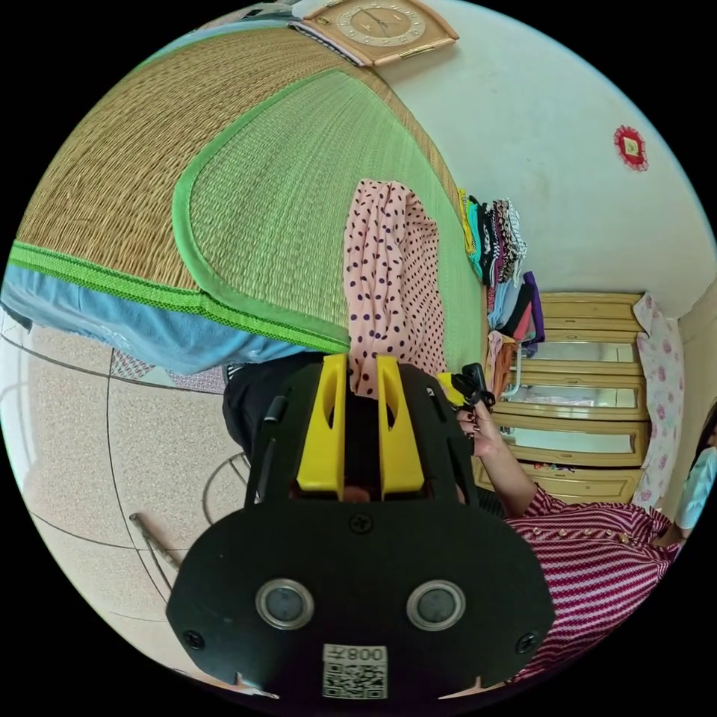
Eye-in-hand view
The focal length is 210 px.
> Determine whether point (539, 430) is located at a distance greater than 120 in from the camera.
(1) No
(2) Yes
1
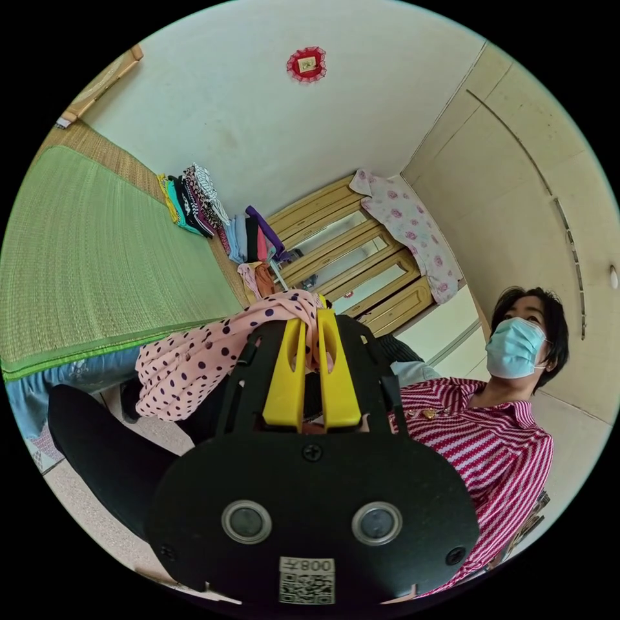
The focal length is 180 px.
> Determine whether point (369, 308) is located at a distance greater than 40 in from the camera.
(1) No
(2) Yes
2
